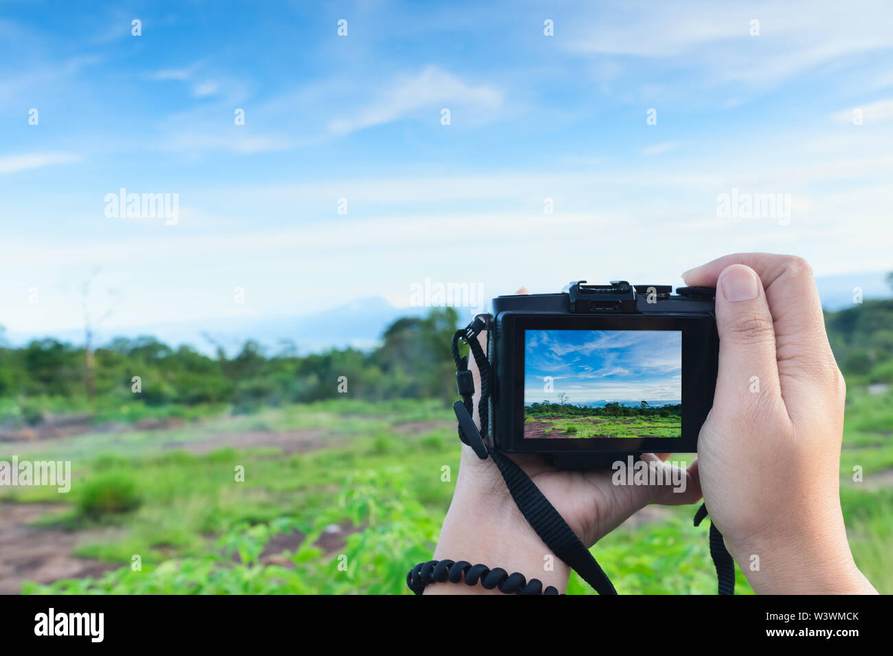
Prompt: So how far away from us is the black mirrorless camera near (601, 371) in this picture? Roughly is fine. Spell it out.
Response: Thirty-nine centimetres.

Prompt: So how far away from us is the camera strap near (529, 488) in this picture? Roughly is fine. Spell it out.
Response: Thirty-nine centimetres.

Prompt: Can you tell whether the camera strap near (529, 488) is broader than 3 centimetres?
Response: No.

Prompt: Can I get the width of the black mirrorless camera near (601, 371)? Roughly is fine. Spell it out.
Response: Eleven centimetres.

